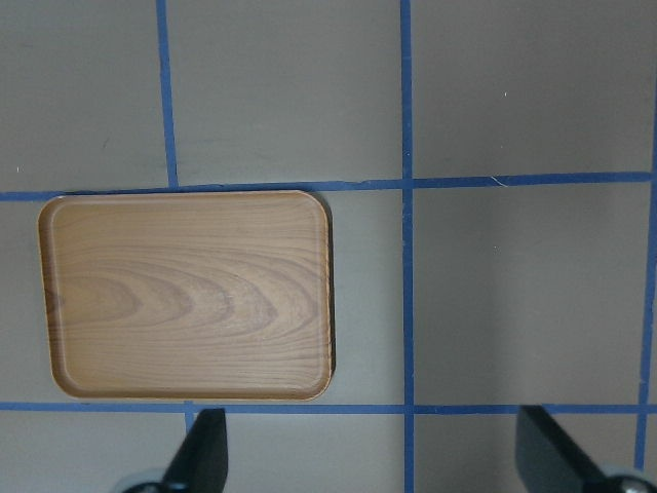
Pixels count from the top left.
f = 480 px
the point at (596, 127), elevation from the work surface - 0.0 in
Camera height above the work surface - 19.3 in
